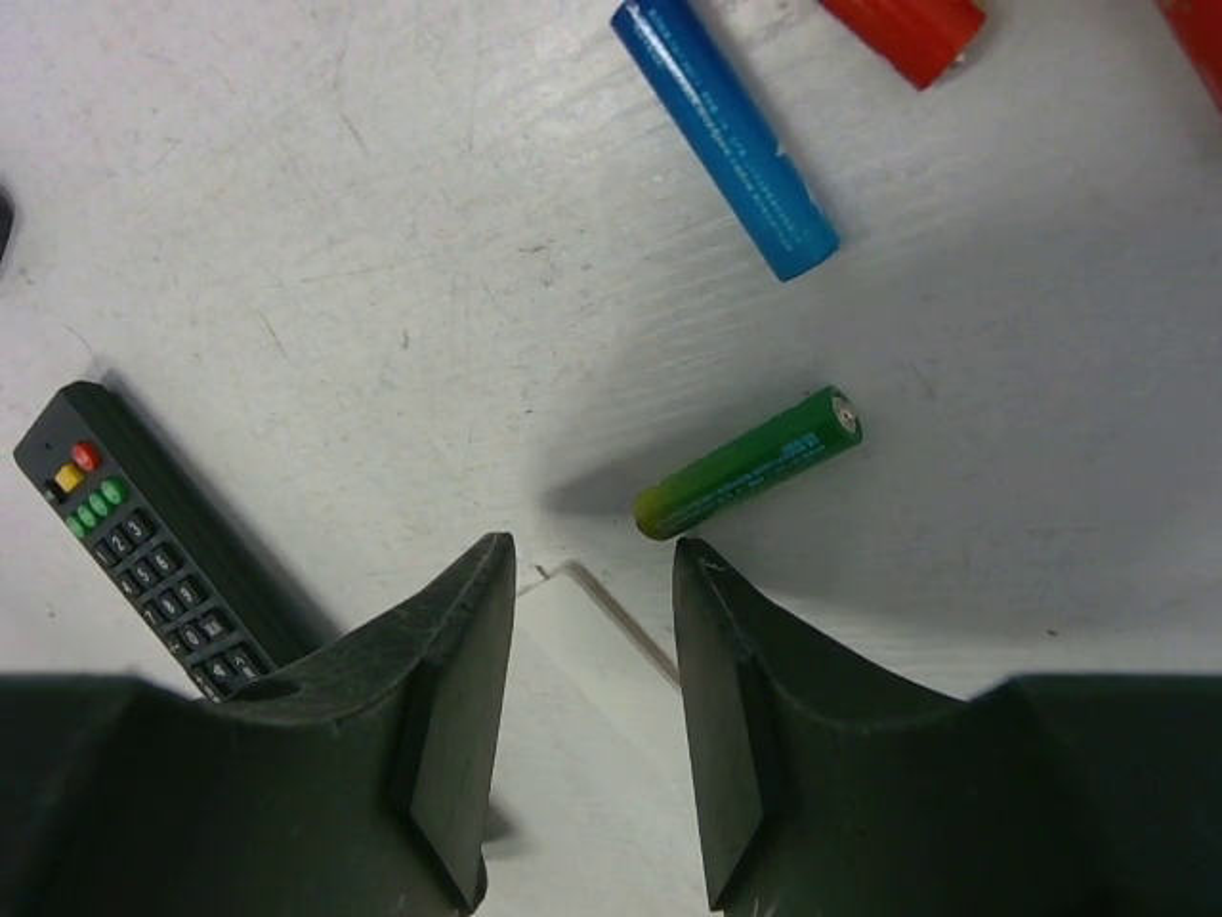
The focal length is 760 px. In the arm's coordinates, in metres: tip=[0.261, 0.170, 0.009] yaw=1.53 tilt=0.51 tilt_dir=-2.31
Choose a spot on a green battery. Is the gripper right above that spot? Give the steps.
Green battery: pixel (821, 428)
Spot straight below the gripper: (606, 530)
Error right in the picture ≈ 0.040 m
Error up in the picture ≈ 0.037 m
Picture right, in the arm's axes = (cos(yaw), sin(yaw)) = (cos(1.53), sin(1.53)) = (0.041, 0.999)
Picture up, in the arm's axes = (-sin(yaw), cos(yaw)) = (-0.999, 0.041)
Move = error right * picture right + error up * picture up = 0.040 * (0.041, 0.999) + 0.037 * (-0.999, 0.041) = (-0.035, 0.041) m
Goal = tip + move = (0.261, 0.170) + (-0.035, 0.041) = (0.226, 0.211) m
Length of the move = sqrt((-0.035)^2 + 0.041^2) = 0.054 m
Lined up (within 0.02 m)? 0.054 >= 0.02, so no
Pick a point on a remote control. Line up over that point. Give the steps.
Remote control: pixel (121, 495)
Spot straight below the gripper: (606, 530)
Error right in the picture ≈ -0.126 m
Error up in the picture ≈ -0.015 m (as if seen from straight overhead; perspective puts the point's pixel above the landing spot)
Picture right, in the arm's axes = (cos(yaw), sin(yaw)) = (cos(1.53), sin(1.53)) = (0.041, 0.999)
Picture up, in the arm's axes = (-sin(yaw), cos(yaw)) = (-0.999, 0.041)
Move = error right * picture right + error up * picture up = -0.126 * (0.041, 0.999) + (-0.015) * (-0.999, 0.041) = (0.010, -0.126) m
Goal = tip + move = (0.261, 0.170) + (0.010, -0.126) = (0.271, 0.044) m
Length of the move = sqrt(0.010^2 + (-0.126)^2) = 0.126 m
Lined up before the move (within 0.02 m)? 0.126 >= 0.02, so no
